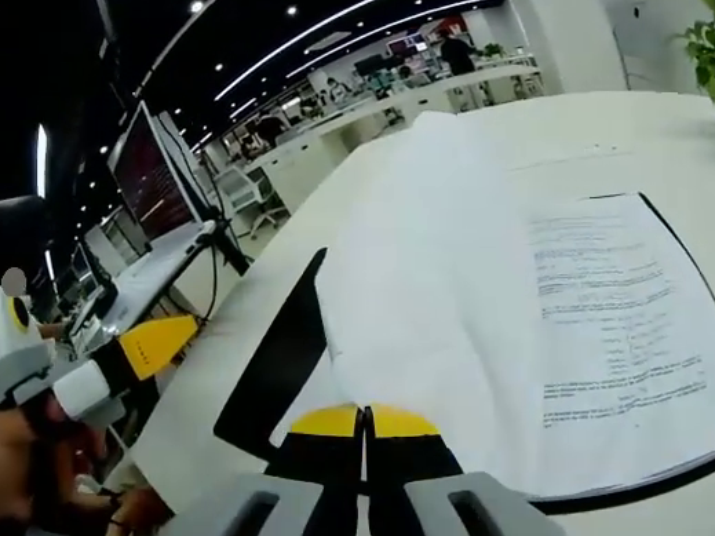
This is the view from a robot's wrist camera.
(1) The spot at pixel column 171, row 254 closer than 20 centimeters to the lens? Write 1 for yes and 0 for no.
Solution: 0
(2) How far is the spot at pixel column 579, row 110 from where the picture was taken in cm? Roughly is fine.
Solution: 51 centimeters
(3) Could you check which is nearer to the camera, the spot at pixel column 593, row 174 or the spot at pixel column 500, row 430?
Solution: the spot at pixel column 500, row 430
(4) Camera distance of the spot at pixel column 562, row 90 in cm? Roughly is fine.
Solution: 169 centimeters
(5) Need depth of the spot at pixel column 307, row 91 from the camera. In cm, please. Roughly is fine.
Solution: 525 centimeters
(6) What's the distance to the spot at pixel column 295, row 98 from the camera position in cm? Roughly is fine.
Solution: 524 centimeters
